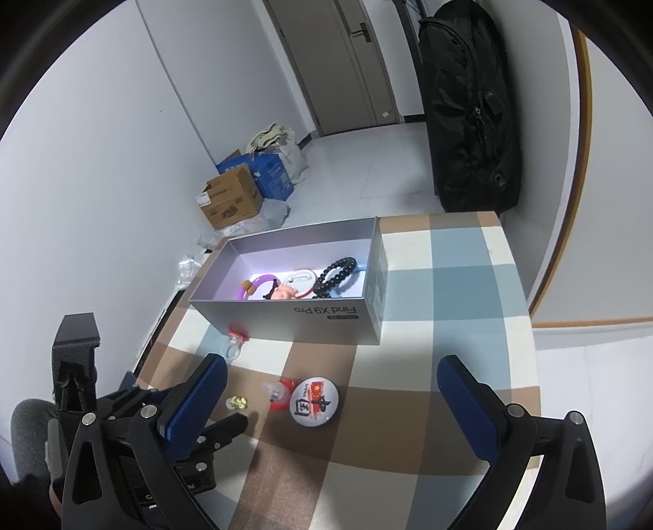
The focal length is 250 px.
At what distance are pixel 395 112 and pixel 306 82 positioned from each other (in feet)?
2.945

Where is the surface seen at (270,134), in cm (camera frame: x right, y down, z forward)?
(-36.1, -85.7, 123.3)

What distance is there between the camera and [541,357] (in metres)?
0.461

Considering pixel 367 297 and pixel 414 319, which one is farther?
pixel 414 319

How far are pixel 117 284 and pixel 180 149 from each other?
72.0 cm

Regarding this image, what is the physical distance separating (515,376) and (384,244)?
0.199 m

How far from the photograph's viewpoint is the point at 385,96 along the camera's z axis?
179.3cm

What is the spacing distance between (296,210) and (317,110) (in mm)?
1522

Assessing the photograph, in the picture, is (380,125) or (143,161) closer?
(143,161)

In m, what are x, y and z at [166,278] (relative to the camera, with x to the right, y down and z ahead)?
(-0.762, -0.025, 0.969)

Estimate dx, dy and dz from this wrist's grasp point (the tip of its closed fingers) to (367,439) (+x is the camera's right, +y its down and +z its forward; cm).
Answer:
(2.3, 7.3, 2.3)

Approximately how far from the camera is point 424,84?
0.359m

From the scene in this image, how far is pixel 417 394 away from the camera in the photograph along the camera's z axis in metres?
0.164

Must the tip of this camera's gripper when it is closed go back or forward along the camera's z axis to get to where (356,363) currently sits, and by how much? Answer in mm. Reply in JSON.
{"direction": "forward", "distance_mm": 69}

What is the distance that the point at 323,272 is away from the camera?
28.1 cm

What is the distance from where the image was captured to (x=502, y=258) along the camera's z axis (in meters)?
0.213

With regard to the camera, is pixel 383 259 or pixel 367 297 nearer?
pixel 367 297

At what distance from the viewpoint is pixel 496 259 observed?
8.49 inches

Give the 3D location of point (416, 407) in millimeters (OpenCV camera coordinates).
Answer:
(59, 88, 157)

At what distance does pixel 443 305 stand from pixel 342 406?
0.121m

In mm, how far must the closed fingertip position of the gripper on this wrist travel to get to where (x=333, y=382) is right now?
76

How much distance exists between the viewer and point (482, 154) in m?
0.317

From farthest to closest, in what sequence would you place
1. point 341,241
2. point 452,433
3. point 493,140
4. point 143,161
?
point 143,161 > point 493,140 > point 341,241 > point 452,433

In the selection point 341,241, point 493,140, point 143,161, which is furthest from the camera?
point 143,161

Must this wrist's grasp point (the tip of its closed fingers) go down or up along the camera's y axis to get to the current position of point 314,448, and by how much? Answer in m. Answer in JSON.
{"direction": "down", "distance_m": 0.086}

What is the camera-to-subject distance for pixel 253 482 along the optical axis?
0.145 metres

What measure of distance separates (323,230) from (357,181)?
1212 mm
